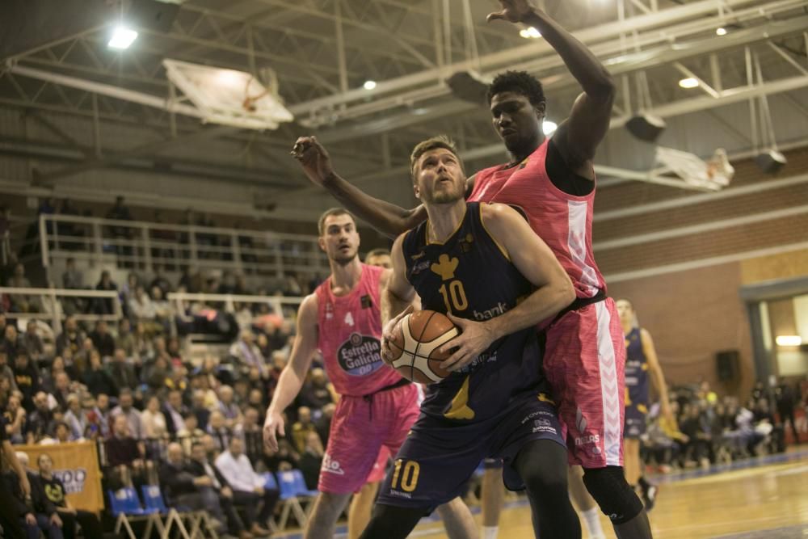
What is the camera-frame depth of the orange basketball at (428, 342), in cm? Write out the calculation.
Edges: (433, 311), (412, 382)
True size across the view ≈ 30.5 cm
Size in the image = √((433 - 412)² + (382 - 311)²) = 74 px
Focal length ≈ 1030 px
Depth = focal length · true size / size in the image = 1030 · 30.5 / 74 = 424.5 cm
